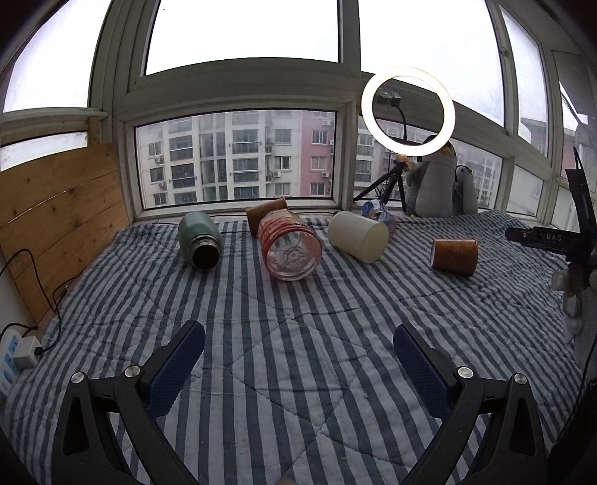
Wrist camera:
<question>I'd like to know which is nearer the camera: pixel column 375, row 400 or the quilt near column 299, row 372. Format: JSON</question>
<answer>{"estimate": "pixel column 375, row 400"}</answer>
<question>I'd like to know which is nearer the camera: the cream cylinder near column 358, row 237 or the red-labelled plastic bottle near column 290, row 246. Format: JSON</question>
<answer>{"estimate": "red-labelled plastic bottle"}</answer>
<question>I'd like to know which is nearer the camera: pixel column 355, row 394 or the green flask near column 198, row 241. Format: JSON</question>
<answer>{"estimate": "pixel column 355, row 394"}</answer>
